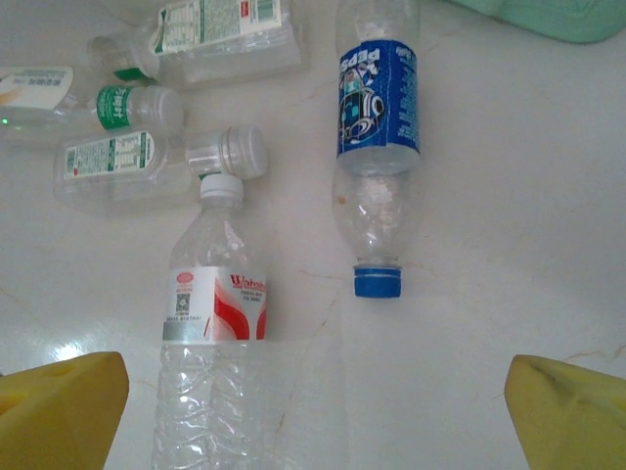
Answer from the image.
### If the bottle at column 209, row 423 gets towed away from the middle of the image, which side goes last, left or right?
Right.

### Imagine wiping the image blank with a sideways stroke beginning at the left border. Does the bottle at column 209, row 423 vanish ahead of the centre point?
Yes.

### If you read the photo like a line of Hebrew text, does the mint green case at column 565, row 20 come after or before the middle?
Before.

